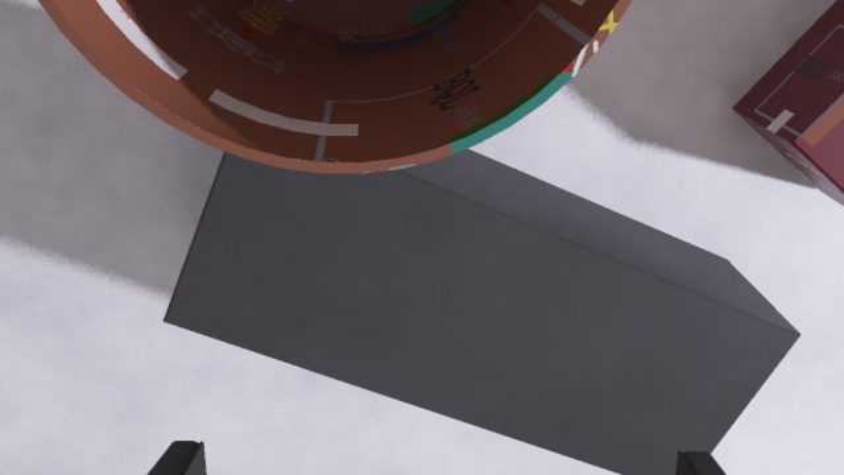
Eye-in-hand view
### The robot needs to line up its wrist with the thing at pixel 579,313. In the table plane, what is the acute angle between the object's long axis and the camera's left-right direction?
25 deg

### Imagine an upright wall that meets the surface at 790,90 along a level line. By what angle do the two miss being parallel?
0 deg

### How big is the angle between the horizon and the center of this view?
65 deg

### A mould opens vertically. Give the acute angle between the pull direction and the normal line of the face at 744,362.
0 deg

